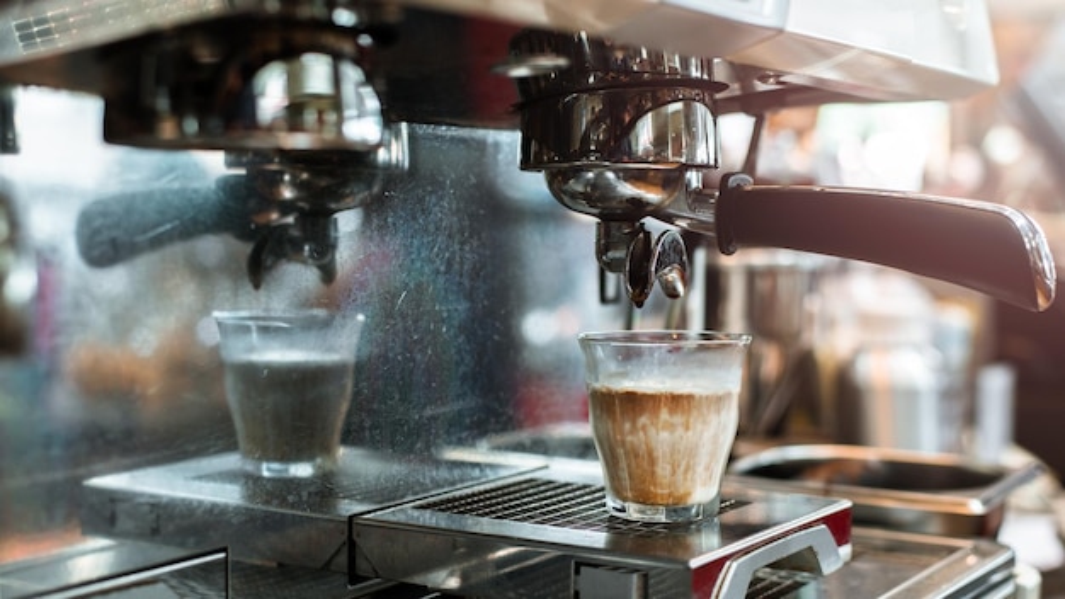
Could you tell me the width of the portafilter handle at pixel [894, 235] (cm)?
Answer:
2.8 cm
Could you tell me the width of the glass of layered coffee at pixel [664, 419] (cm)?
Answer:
7.7 cm
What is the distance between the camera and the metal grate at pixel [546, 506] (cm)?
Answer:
82.0 cm
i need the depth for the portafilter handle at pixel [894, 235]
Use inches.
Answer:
29.5 in
